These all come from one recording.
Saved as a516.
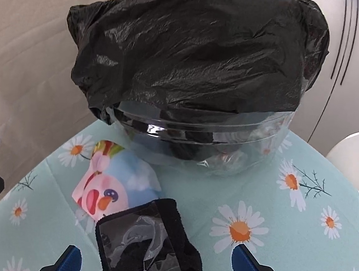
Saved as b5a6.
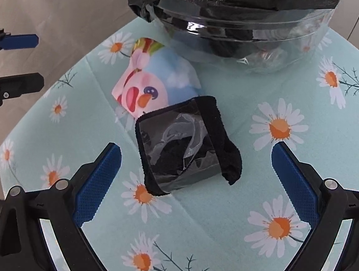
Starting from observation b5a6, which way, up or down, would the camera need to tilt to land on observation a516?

up

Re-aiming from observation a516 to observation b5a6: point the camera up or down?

down

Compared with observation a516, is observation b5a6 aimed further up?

no

